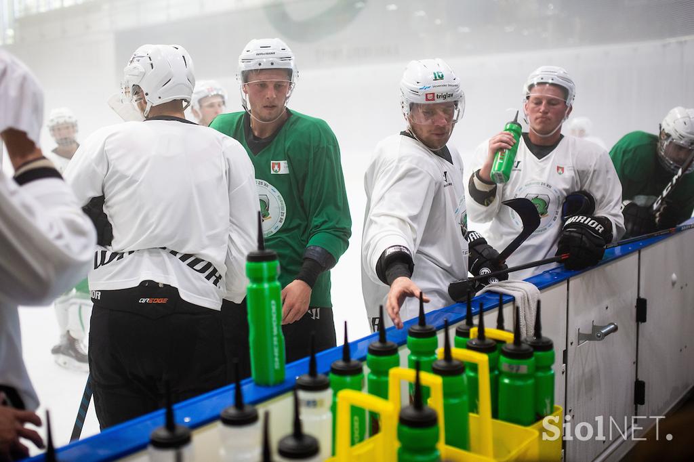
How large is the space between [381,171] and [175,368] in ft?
2.59

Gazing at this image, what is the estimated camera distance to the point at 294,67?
82.4 inches

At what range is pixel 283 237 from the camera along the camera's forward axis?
2088mm

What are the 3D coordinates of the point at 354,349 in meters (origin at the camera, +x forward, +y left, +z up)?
(1.16, -0.01, -0.22)

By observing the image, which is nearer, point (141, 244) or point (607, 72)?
point (141, 244)

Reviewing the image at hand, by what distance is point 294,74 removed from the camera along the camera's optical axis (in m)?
2.10

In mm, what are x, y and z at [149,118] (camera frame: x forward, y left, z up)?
(1591, 510, 289)

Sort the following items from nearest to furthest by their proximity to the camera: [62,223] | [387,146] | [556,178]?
[62,223]
[387,146]
[556,178]

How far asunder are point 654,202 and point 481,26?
119 inches

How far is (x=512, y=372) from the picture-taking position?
40.9 inches

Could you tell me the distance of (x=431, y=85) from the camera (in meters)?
1.85

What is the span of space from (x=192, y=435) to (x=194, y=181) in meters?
0.83

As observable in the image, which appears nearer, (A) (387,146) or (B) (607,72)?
(A) (387,146)

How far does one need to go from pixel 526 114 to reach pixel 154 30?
528cm

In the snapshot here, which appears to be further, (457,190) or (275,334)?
(457,190)

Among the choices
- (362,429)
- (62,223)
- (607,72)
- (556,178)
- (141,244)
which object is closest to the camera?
(62,223)

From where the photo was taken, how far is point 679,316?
274 cm

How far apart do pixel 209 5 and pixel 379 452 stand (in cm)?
655

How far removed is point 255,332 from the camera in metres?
0.93

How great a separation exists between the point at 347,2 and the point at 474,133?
1.84 m

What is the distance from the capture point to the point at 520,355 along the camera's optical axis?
1.03 m

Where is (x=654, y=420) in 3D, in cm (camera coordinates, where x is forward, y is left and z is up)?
(252, -126, -77)

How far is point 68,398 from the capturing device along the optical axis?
10.1ft
